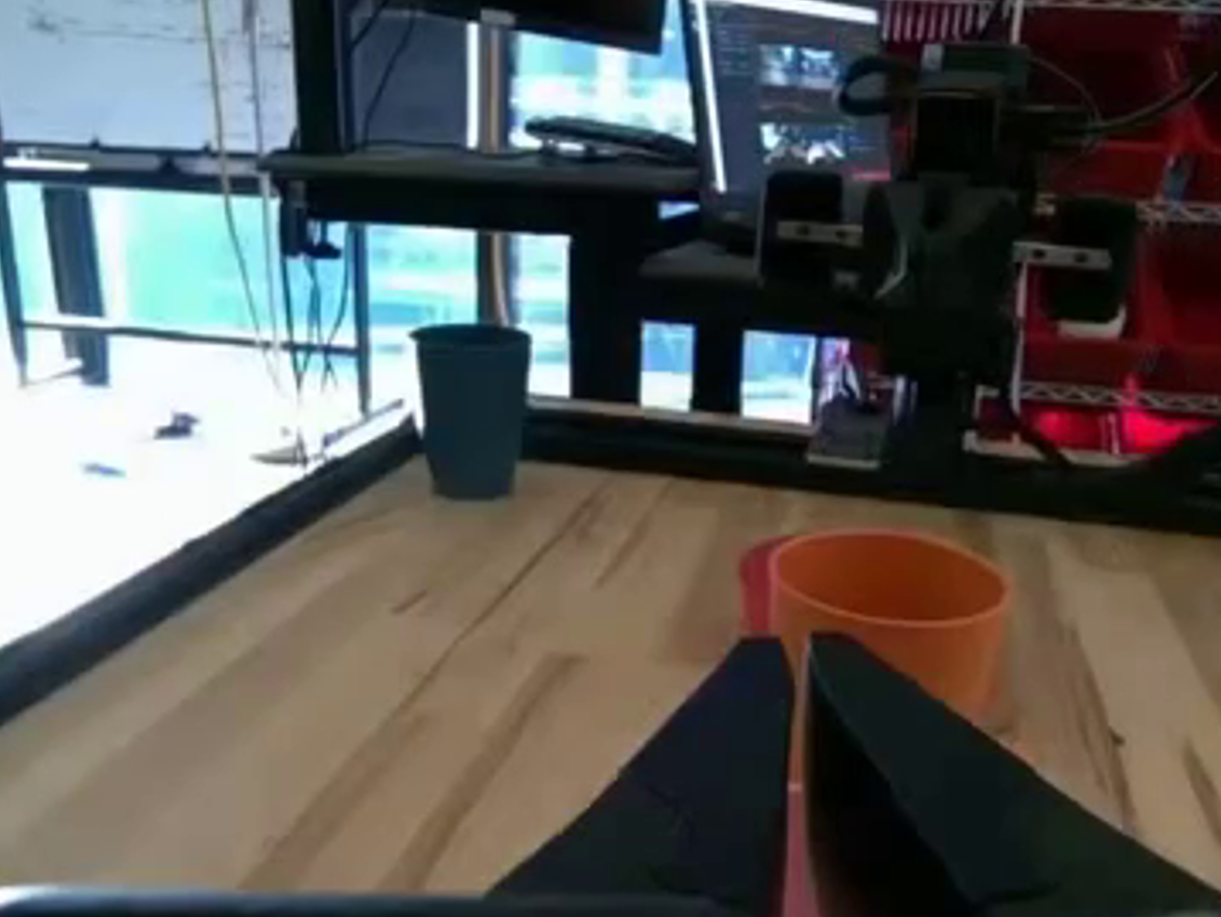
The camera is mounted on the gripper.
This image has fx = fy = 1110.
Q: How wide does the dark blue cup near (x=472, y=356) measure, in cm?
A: 6.4 cm.
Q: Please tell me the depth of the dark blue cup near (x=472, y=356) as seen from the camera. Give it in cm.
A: 68.1 cm.
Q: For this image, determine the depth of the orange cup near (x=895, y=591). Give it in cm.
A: 46.8 cm.
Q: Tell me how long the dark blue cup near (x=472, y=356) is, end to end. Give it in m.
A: 0.111 m.
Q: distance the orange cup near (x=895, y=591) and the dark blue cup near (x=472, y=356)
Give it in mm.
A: 332 mm.
